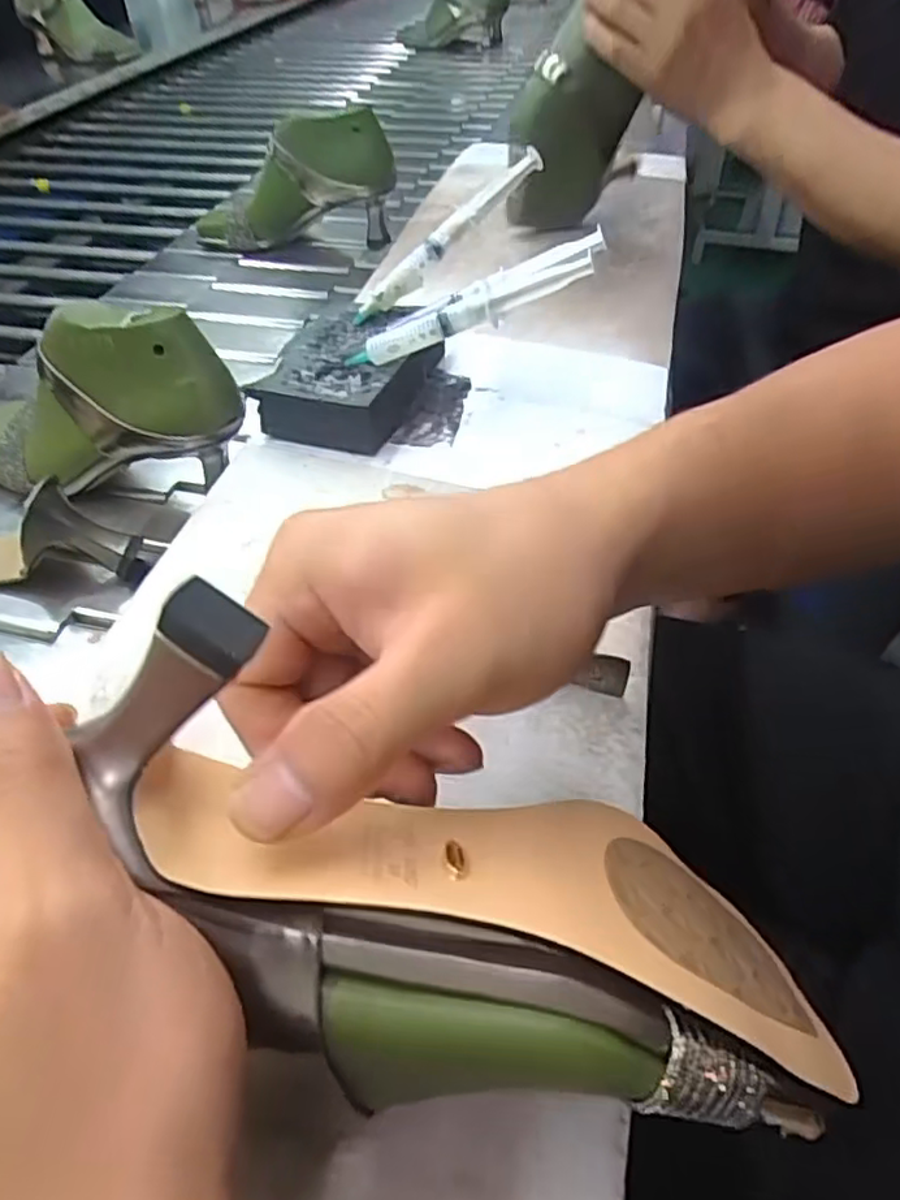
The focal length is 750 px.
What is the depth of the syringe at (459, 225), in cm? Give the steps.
Edges: (356, 321), (539, 156)
Actual span ≈ 16.2 cm
Span in the image = √((539 - 356)² + (321 - 156)²) = 246 px
Depth = focal length · actual span / span in the image = 750 · 16.2 / 246 = 49.4 cm
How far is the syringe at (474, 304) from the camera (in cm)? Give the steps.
Edges: (346, 365), (604, 247)
Actual span ≈ 16.5 cm
Span in the image = √((604 - 346)² + (365 - 247)²) = 284 px
Depth = focal length · actual span / span in the image = 750 · 16.5 / 284 = 43.6 cm
